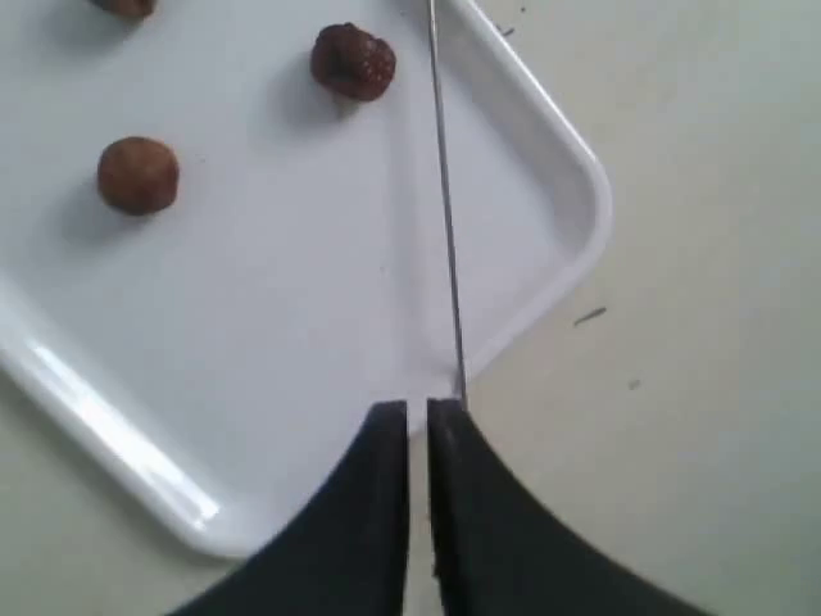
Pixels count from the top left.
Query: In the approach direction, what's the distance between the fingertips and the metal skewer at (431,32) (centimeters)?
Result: about 13 cm
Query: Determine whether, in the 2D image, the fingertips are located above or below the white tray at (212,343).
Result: below
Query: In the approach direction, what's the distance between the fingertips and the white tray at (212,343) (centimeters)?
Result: about 10 cm
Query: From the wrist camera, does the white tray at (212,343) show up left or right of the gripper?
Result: left
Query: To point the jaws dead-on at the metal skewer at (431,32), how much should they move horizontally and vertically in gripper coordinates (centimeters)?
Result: right 1 cm and up 7 cm
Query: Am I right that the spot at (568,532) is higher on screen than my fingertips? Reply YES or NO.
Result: NO
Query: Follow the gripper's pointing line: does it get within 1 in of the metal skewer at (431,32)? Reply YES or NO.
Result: NO
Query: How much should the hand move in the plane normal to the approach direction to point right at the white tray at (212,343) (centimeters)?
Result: left 7 cm and down 3 cm
